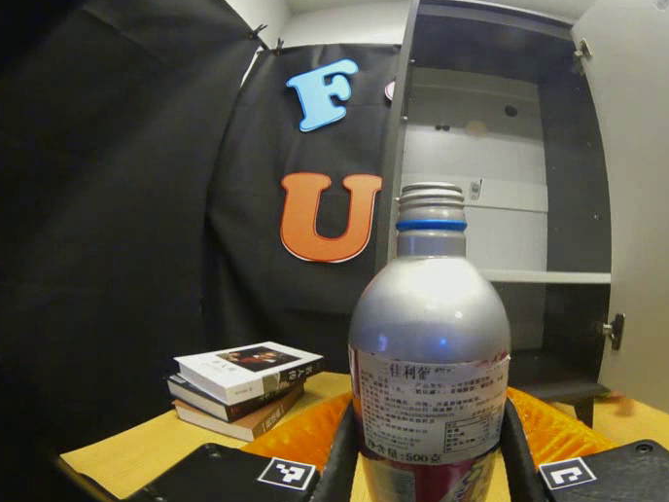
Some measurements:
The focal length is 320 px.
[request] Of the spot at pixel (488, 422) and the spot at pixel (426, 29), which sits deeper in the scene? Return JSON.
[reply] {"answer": "spot at pixel (426, 29)"}
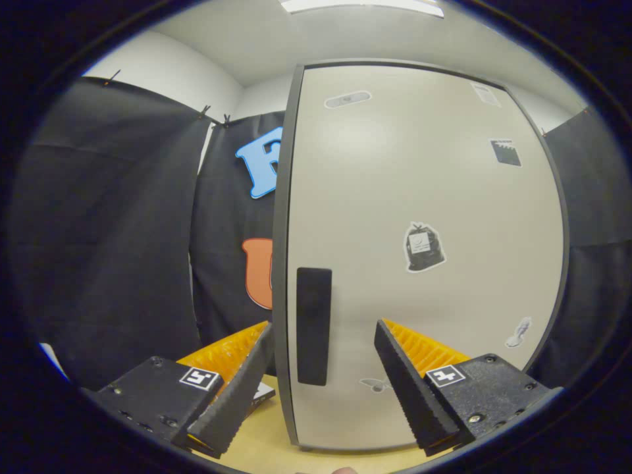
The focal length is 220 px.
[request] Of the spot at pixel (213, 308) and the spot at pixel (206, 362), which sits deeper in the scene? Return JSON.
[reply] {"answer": "spot at pixel (213, 308)"}
